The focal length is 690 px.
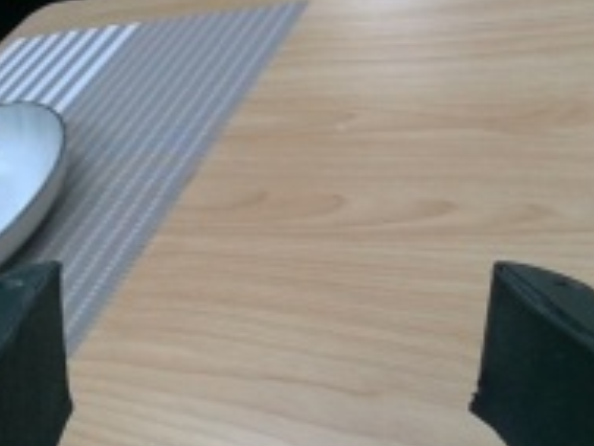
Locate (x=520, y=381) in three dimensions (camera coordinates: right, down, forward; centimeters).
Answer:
(3.0, 2.1, 9.4)

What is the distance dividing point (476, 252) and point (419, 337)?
44 mm

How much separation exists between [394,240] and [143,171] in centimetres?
16.5

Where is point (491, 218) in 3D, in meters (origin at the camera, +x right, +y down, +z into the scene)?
(0.077, -0.001, 0.285)

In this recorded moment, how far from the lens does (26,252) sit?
0.37m

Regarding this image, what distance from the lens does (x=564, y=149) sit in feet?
0.99

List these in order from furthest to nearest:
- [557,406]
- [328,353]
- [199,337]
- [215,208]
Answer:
[215,208] → [199,337] → [328,353] → [557,406]

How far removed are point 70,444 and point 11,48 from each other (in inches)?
17.97

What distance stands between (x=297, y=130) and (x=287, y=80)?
53 millimetres

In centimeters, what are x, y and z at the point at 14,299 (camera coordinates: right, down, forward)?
(-3.6, 1.0, 8.4)

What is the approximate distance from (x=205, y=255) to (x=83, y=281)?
67mm

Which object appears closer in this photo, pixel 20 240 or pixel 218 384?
pixel 218 384

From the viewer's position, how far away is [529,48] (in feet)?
1.18

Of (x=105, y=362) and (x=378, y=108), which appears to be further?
(x=378, y=108)

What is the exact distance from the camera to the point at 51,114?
16.23 inches

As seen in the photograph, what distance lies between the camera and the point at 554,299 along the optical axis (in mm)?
90

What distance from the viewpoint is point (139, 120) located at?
43.1 cm

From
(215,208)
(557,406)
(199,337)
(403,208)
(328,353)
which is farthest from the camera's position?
(215,208)

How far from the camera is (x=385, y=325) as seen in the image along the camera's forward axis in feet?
0.86

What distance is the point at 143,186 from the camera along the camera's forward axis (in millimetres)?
378

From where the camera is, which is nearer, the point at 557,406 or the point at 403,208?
the point at 557,406

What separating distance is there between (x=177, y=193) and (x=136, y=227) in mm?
29

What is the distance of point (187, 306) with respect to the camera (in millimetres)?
300
